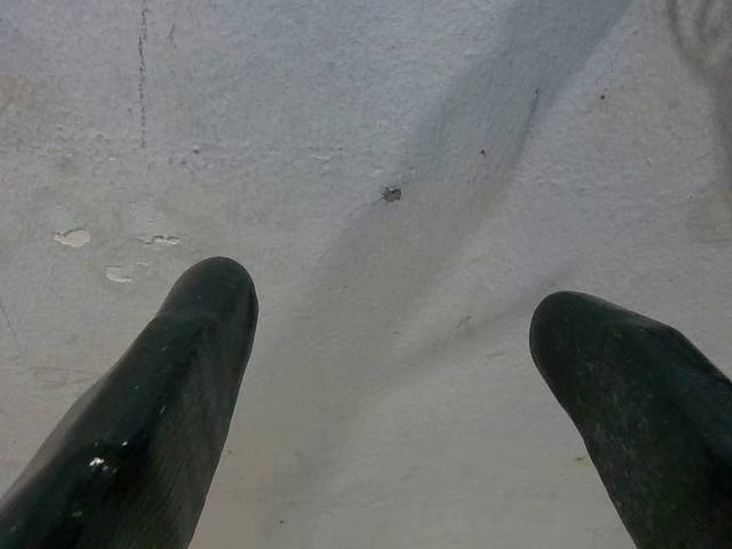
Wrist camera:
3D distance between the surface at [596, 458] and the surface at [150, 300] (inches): 8.5
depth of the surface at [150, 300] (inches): 9.2
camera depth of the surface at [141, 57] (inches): 7.0
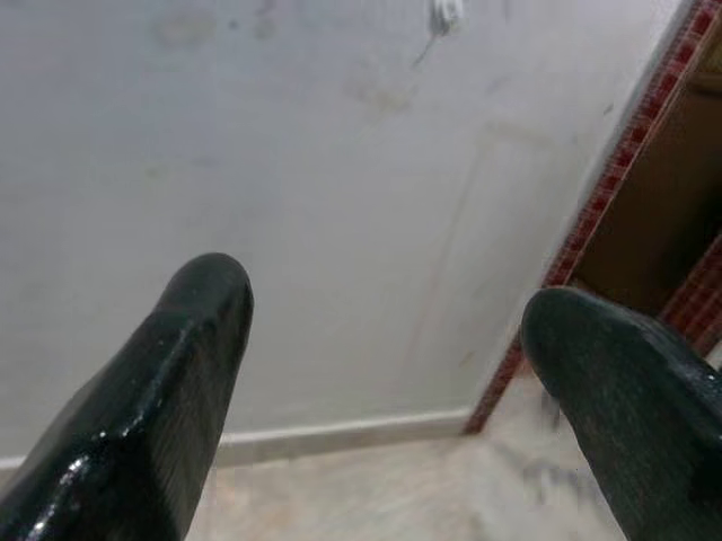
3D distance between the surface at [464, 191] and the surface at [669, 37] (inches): 17.9
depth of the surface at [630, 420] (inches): 2.8
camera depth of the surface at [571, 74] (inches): 30.8
